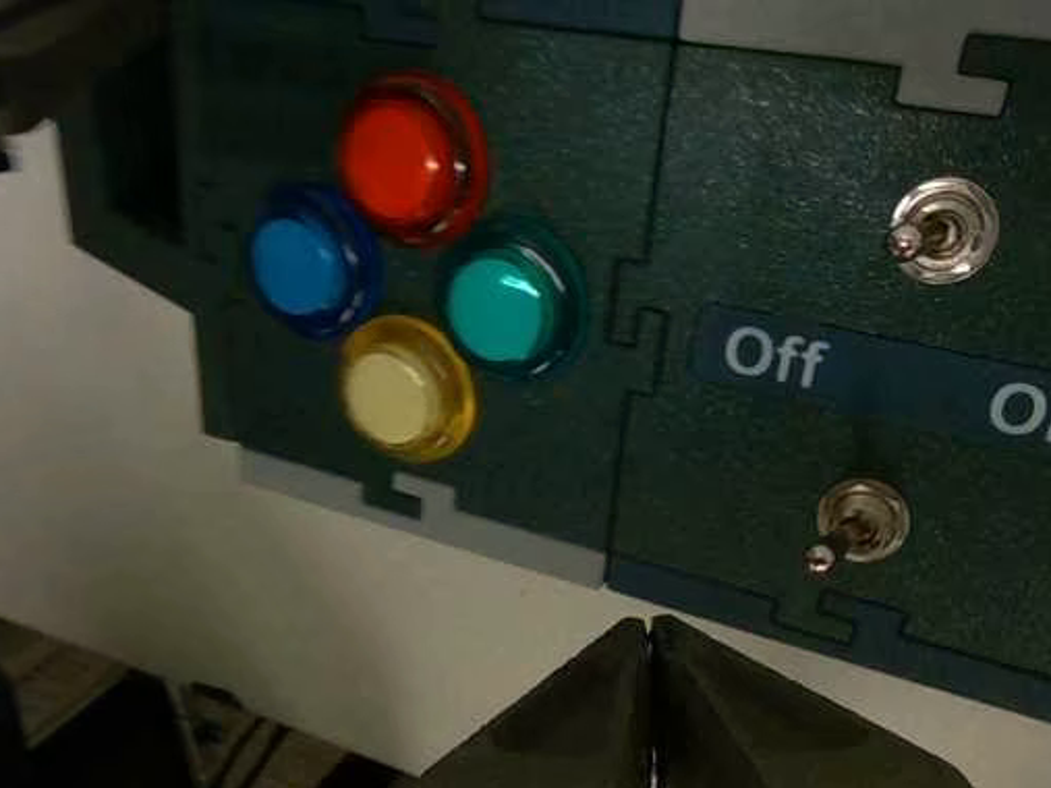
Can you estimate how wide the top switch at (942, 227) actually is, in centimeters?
Looks like 1.7 cm.

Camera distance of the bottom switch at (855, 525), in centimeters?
Its depth is about 16.7 cm.

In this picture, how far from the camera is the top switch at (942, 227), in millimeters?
Somewhere near 144 mm.

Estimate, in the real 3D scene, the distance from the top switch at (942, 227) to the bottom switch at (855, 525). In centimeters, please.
About 5.5 cm.

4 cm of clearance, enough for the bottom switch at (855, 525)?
Yep

